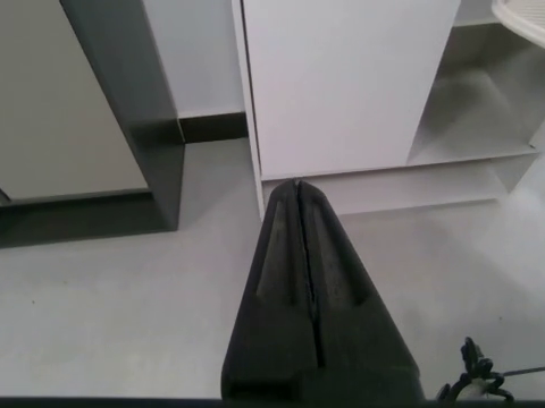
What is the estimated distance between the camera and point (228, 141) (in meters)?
0.956

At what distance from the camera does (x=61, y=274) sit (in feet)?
2.428

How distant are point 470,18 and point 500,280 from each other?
1.531 feet

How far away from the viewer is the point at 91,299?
2.311 ft

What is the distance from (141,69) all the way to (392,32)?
427mm

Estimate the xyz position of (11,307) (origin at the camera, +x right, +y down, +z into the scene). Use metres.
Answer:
(-0.505, 0.201, 0.701)

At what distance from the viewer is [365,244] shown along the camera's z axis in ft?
2.478

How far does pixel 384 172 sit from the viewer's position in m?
0.817

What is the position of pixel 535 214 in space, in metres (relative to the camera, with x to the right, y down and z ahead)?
(0.552, 0.023, 0.780)

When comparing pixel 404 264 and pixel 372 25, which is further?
pixel 404 264

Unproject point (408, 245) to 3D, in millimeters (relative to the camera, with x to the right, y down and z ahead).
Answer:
(274, 84, 752)

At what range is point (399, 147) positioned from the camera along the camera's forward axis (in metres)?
0.638

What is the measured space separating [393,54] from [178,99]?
1.746 ft

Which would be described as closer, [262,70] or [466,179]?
[262,70]

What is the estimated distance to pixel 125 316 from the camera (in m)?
0.680

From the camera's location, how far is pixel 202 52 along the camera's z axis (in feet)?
2.571

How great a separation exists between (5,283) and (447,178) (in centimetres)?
95.0

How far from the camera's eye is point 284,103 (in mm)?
546

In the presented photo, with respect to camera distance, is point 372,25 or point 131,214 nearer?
point 372,25

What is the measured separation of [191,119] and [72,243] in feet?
1.285

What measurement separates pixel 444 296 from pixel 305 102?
0.442 metres
